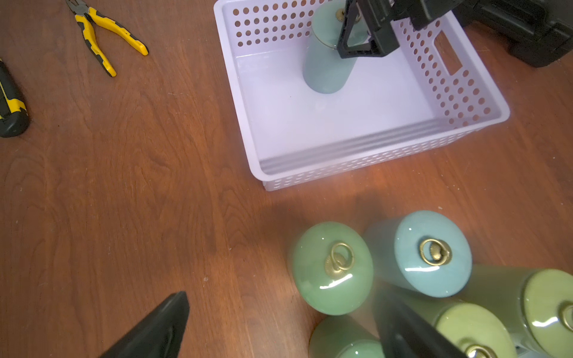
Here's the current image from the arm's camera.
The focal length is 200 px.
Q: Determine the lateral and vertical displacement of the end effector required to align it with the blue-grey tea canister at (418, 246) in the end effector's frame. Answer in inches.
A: Right by 5.2 in and down by 2.1 in
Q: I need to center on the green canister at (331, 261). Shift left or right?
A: Right
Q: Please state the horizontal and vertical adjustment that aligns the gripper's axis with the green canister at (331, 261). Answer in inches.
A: Right by 1.8 in and down by 2.2 in
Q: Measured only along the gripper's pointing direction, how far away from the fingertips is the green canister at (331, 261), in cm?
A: 7.1 cm
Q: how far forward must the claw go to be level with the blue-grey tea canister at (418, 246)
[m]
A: 0.086 m
